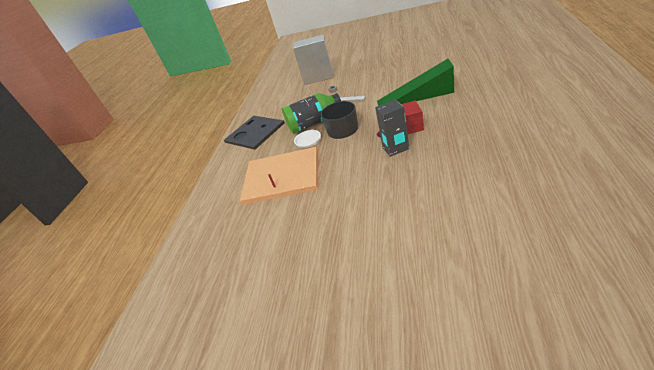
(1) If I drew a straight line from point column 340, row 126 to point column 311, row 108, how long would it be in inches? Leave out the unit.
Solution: 3.5
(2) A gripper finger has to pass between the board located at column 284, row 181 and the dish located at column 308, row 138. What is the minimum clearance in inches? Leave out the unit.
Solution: 0.5
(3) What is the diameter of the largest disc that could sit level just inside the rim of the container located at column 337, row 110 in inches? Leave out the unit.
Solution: 2.7
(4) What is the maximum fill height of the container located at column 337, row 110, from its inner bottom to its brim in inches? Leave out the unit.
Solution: 1.8
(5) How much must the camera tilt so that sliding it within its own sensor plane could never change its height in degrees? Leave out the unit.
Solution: 51
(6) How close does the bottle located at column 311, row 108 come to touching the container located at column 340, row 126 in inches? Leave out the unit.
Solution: 0.3
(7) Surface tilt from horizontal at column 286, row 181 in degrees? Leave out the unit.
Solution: 0
